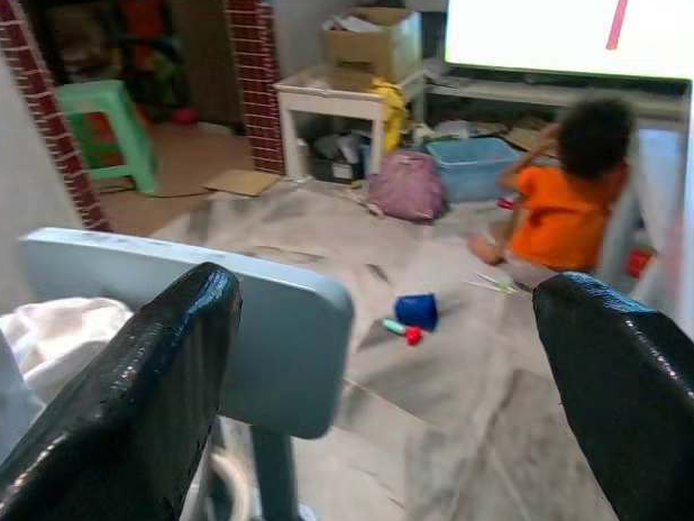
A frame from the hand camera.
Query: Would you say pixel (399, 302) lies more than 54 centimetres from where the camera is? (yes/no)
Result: yes
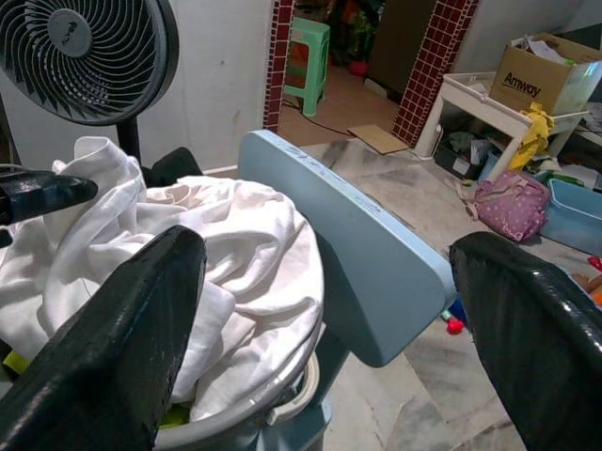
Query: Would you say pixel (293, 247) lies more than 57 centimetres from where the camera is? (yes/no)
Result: no
